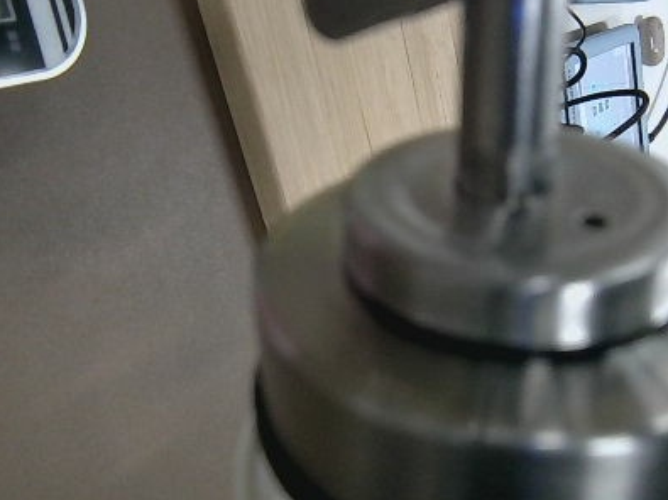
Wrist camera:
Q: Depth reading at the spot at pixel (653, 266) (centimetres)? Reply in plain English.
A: It's roughly 14.9 centimetres from the lens.
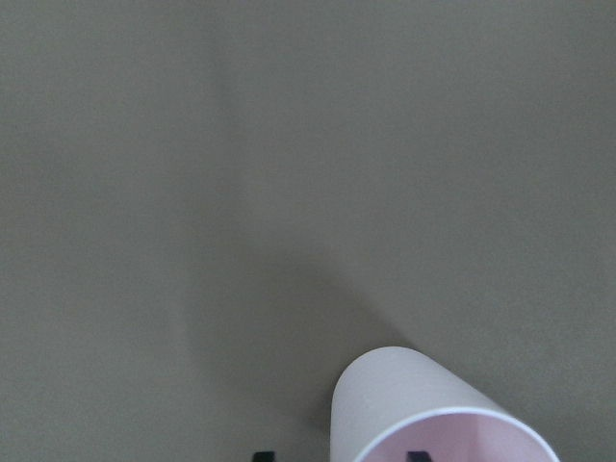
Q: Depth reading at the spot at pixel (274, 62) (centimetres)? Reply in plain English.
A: It's roughly 20.1 centimetres from the lens.
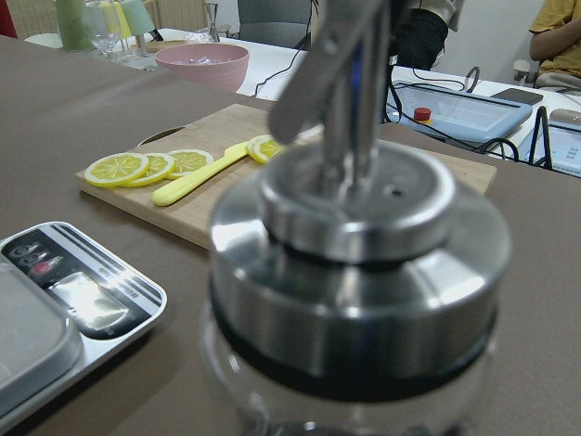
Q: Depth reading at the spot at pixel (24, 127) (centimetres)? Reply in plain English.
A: It's roughly 54.0 centimetres from the lens.
